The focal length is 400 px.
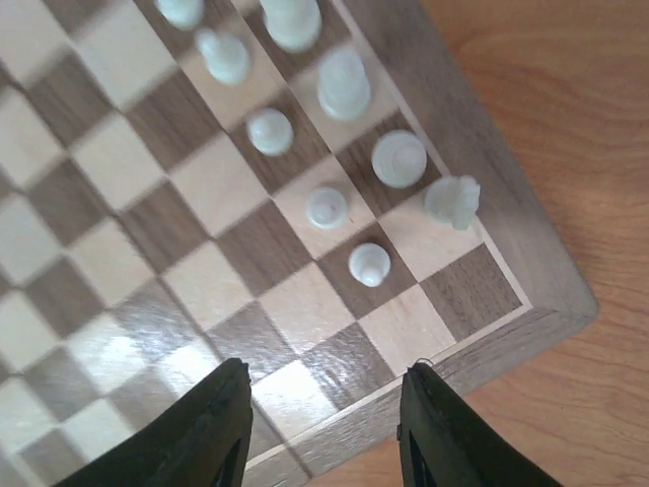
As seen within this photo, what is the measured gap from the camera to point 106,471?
4.9 cm

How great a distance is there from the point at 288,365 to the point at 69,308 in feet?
0.33

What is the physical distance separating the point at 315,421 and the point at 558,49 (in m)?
0.19

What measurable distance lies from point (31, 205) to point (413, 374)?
0.17 metres

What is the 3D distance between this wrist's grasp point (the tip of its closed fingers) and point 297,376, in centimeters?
8.1

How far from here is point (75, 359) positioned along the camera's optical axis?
0.18 meters

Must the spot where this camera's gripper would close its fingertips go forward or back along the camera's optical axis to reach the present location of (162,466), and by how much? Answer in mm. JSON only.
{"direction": "back", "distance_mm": 44}

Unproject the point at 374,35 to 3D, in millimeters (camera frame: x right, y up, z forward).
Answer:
(18, 76, 144)

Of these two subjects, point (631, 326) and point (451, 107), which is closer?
point (451, 107)

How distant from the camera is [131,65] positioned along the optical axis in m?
0.15

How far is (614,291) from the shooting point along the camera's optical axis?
0.18 metres

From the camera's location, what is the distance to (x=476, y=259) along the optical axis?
15.7cm

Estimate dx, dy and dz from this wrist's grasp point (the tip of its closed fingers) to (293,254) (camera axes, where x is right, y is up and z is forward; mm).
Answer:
(-14, 29, 66)

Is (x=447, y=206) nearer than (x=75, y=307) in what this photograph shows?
Yes

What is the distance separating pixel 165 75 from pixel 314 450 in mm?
171

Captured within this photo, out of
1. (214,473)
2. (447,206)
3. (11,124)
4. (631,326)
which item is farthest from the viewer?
(631,326)

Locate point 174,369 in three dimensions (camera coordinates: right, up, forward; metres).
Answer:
(-0.066, -0.056, 0.175)

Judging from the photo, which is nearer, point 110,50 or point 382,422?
point 110,50

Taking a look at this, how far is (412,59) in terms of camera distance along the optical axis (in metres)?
0.14

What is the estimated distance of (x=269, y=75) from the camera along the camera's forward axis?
0.15m

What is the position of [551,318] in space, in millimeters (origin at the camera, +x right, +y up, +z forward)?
(91, -30, 159)

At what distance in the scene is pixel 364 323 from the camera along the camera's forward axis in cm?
16.5

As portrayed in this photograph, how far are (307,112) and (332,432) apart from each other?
5.39 inches

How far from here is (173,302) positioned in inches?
6.64

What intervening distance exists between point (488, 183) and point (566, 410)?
0.414 ft

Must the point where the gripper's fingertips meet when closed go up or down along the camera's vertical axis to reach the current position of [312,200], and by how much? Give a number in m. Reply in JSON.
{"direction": "up", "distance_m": 0.050}

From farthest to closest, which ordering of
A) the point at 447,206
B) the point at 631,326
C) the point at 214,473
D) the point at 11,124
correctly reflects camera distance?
the point at 631,326 > the point at 11,124 > the point at 447,206 > the point at 214,473
